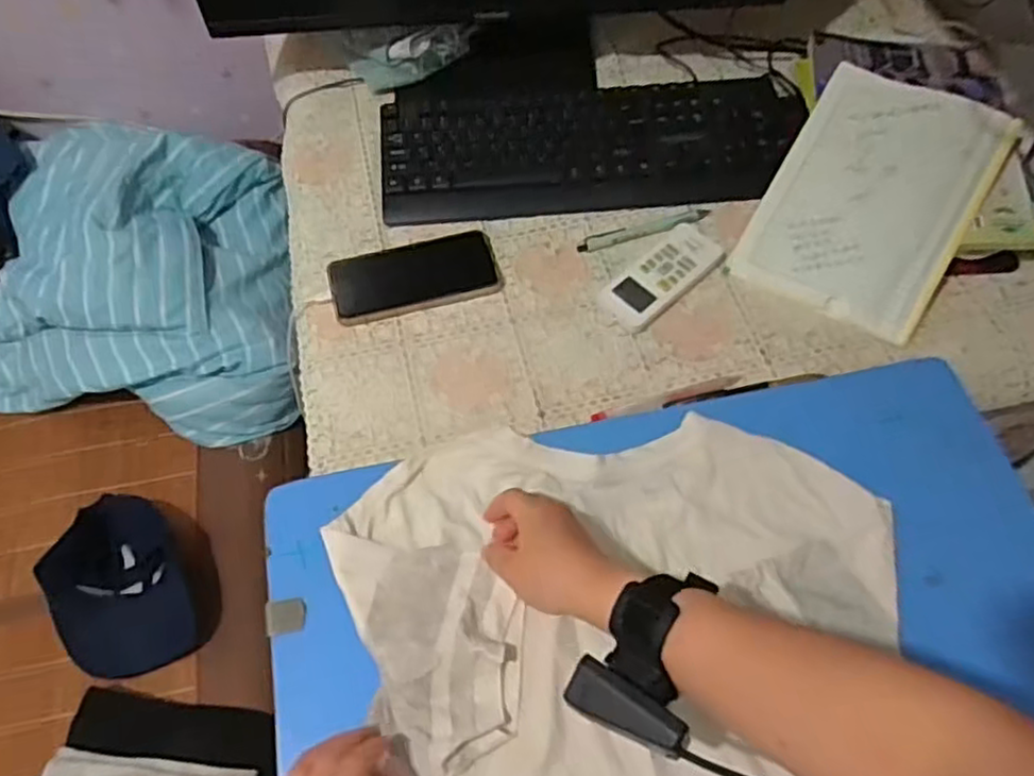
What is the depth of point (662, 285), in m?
0.71
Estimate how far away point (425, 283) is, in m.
0.72
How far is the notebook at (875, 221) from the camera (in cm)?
71.5
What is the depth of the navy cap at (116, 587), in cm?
91.1
